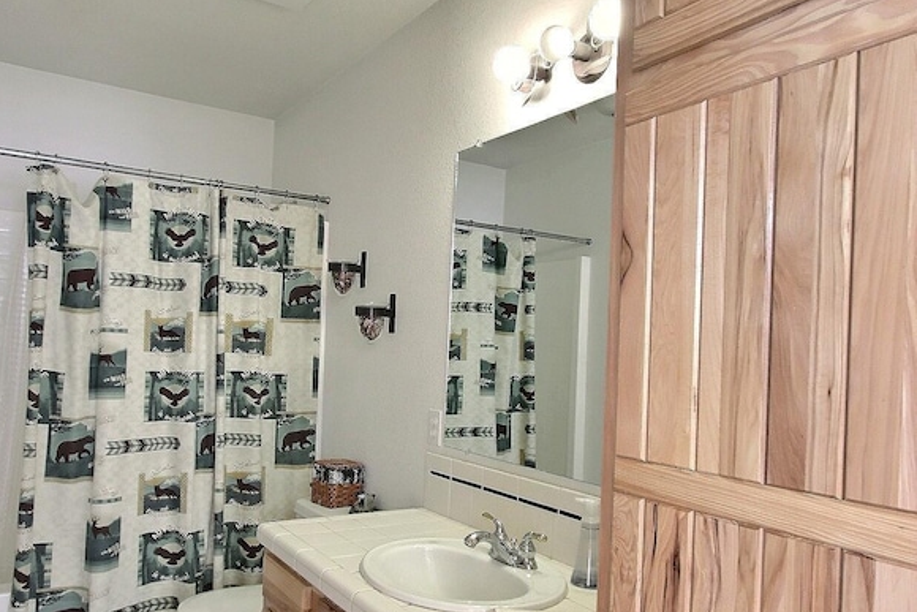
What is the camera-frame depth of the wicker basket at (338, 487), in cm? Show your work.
Edges: (310, 484), (365, 484)
True size parallel to the image plane ~ 20.6 cm
Size in the image = 365 - 310 = 55 px
Focal length ~ 710 px
Depth = focal length * true size / size in the image = 710 * 20.6 / 55 = 265.9 cm
